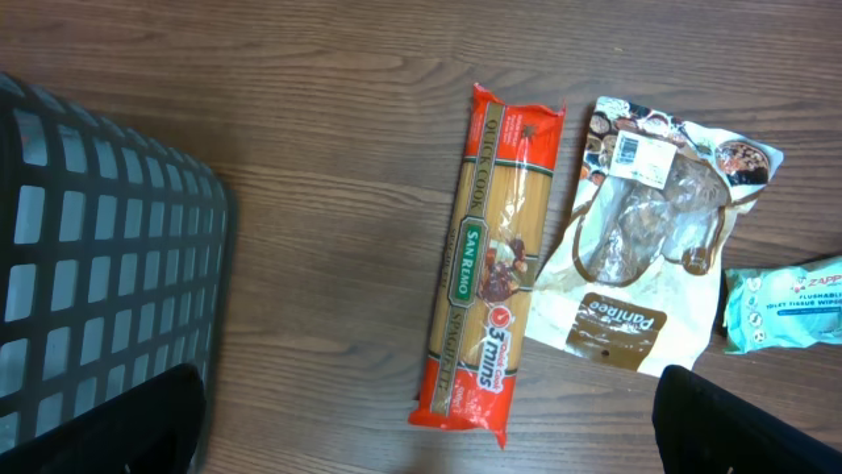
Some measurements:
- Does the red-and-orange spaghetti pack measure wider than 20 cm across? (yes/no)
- no
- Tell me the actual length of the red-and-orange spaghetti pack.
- Along its longest axis, the red-and-orange spaghetti pack measures 28.5 cm.
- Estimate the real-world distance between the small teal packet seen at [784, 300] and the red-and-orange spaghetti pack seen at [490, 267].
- Measured point to point, the small teal packet seen at [784, 300] and the red-and-orange spaghetti pack seen at [490, 267] are 24.8 cm apart.
